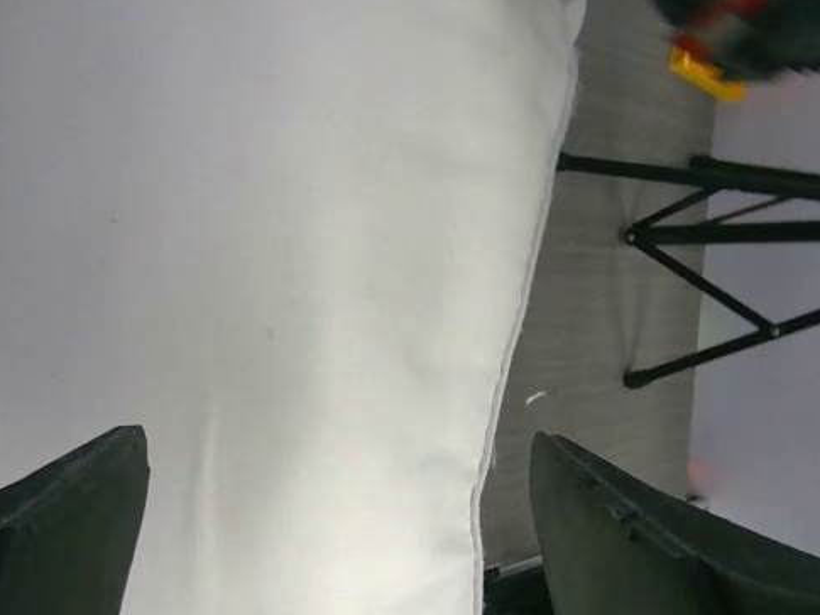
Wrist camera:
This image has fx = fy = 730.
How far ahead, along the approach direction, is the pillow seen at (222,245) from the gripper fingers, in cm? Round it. 7
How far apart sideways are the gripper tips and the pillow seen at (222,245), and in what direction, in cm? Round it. left by 3
